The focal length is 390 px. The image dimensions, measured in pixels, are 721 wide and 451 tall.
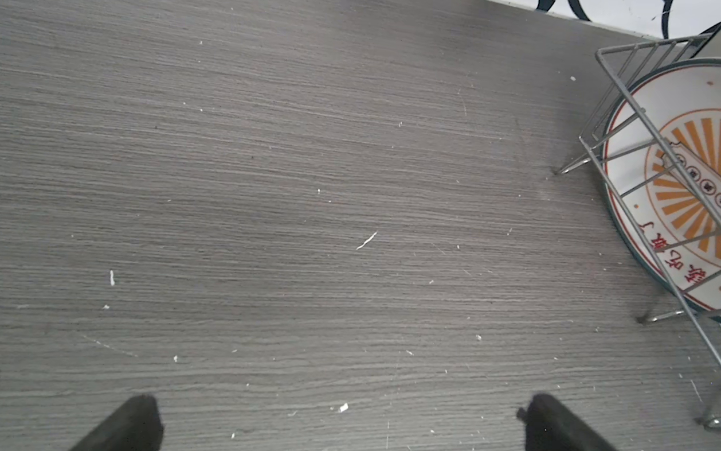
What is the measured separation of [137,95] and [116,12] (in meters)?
0.093

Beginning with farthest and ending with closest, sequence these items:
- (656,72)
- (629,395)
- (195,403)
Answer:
(629,395)
(656,72)
(195,403)

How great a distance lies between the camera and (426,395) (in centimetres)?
29.0

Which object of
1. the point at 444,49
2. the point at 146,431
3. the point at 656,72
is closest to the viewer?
the point at 146,431

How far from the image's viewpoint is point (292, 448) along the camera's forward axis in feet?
0.825

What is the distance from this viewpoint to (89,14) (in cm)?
32.1

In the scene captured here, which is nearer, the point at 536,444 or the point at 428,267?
the point at 536,444

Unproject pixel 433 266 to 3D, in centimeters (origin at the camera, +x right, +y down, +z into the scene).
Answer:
(6.1, 3.1, 33.1)

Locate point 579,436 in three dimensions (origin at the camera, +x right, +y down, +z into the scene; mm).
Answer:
(43, 39, 82)

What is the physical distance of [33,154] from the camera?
0.264m

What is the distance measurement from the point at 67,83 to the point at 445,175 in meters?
0.334

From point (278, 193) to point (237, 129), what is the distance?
0.219 ft

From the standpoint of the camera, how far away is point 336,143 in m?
0.348

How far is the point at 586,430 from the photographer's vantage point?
84 millimetres

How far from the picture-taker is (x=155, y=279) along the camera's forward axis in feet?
0.854

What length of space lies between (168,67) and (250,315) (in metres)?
0.219

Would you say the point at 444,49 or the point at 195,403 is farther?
the point at 444,49

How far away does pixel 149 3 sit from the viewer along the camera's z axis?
344 millimetres

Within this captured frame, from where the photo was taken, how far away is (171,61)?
0.328m

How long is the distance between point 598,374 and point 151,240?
1.207 feet

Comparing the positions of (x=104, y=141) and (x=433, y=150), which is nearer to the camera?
(x=104, y=141)

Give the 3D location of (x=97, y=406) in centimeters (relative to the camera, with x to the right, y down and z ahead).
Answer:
(-15.8, 10.1, 22.7)

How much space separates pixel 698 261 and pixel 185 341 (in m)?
0.420
